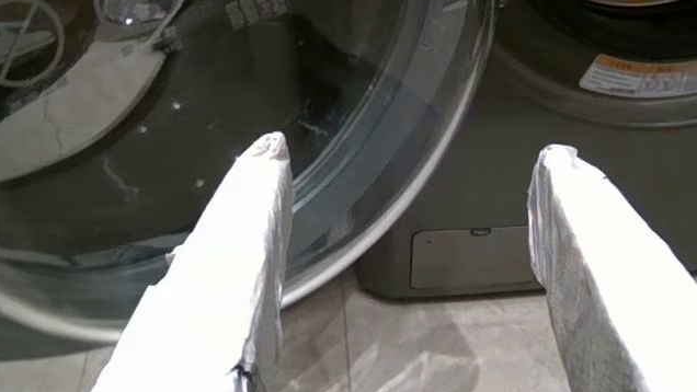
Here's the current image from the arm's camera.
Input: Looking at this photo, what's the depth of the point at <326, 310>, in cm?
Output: 95 centimetres
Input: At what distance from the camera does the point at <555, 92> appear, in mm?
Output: 724 millimetres
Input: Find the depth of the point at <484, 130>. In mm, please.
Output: 734 millimetres
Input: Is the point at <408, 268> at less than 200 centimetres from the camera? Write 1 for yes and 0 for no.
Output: 1
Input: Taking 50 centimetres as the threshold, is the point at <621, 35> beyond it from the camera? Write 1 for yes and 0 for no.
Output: 1
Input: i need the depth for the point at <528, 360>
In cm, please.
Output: 88 centimetres
